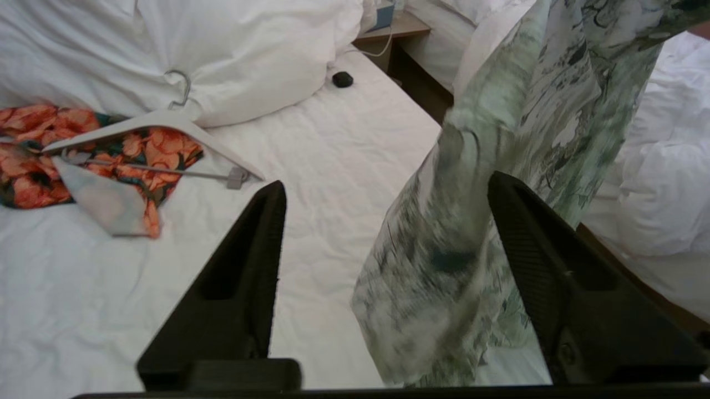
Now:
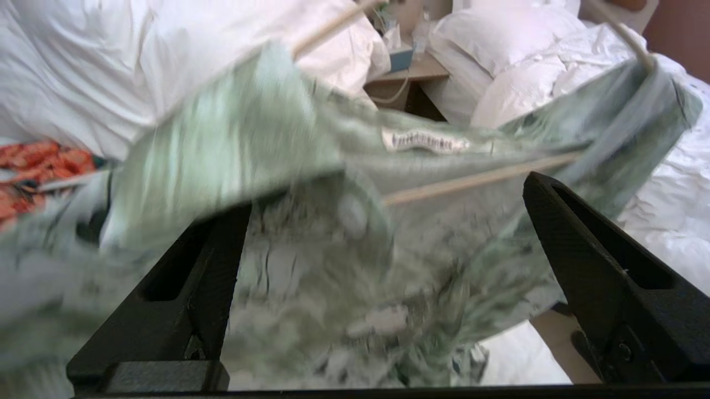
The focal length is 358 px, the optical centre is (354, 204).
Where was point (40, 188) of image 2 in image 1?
[44, 149]
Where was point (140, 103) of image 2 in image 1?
[141, 53]
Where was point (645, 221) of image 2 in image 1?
[638, 136]
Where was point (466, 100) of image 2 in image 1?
[450, 52]
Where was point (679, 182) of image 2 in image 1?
[667, 95]
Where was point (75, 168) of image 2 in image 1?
[78, 127]
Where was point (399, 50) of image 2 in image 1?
[382, 6]
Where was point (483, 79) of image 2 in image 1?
[465, 29]
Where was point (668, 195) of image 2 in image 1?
[658, 109]
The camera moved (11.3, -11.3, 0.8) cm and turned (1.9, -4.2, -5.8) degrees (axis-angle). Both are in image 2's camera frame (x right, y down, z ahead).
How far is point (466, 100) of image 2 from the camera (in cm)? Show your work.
Same point in image 1: (450, 52)
Lens distortion: small
With the camera's turn undone = (450, 52) rotated by (-1.9, 4.2, 5.8) degrees = (492, 74)
Disparity in x = 492 − 466 = 26 px
Pixels from centre = 492 − 354 = 138 px
Depth = (focal length × move right − pixels from centre × move ahead) / disparity = (358 × 11.3 − 138 × 0.8) / 26 = (4045.4 − 110.4) / 26 = 3935 / 26 = 151.3 cm
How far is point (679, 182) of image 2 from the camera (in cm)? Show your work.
Same point in image 1: (667, 95)
Lens distortion: small
With the camera's turn undone = (667, 95) rotated by (-1.9, 4.2, 5.8) degrees = (723, 136)
Disparity in y = 136 − 182 = -46 px
Pixels from centre = 136 − 204 = -68 px
Depth = (focal length × move down − pixels from centre × move ahead) / disparity = (358 × (-11.3) − (-68) × 0.8) / (-46) = (-4045.4 − (-54.4)) / (-46) = -3991 / (-46) = 86.8 cm
